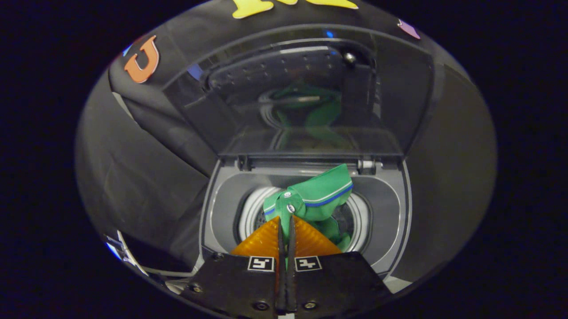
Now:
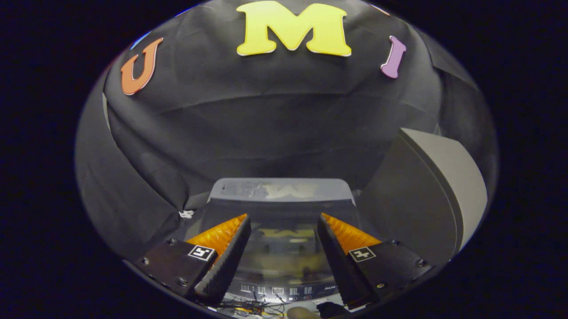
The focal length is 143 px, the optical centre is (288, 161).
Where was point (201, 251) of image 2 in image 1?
on the gripper
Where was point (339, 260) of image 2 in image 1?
on the gripper
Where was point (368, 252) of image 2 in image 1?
on the gripper
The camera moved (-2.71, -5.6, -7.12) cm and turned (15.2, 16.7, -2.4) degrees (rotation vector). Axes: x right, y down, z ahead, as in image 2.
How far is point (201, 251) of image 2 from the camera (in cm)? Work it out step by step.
Same point in image 1: it moves with the camera, so can't triangulate
Estimated depth ≈ 6.2 cm
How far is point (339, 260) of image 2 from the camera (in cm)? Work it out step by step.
Same point in image 1: it moves with the camera, so can't triangulate
Estimated depth ≈ 7.1 cm
